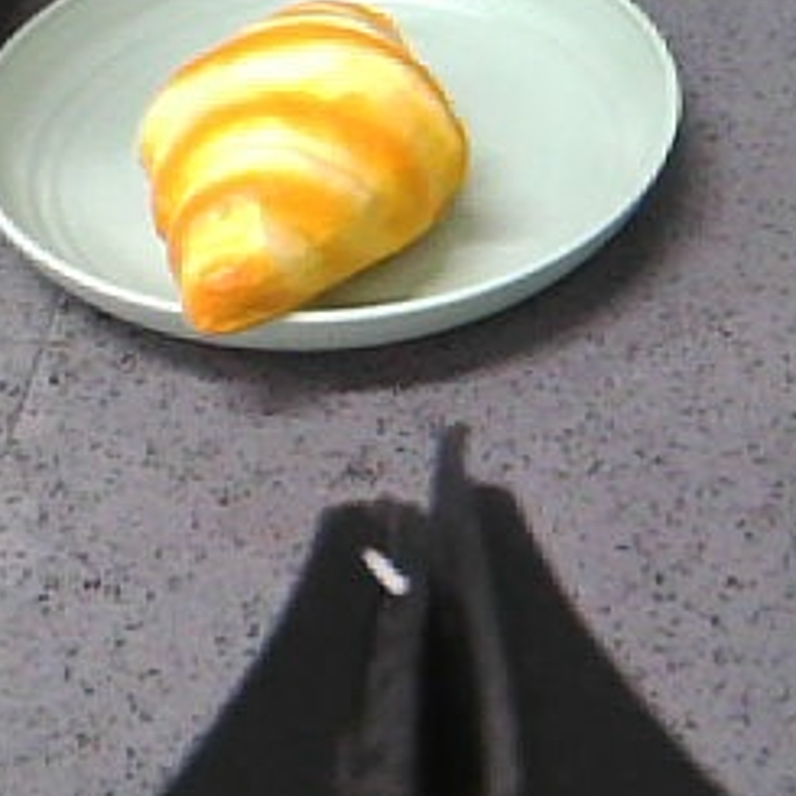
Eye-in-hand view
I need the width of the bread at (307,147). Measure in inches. Maybe 3.0 inches.
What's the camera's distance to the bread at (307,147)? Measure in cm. 37.1 centimetres from the camera.
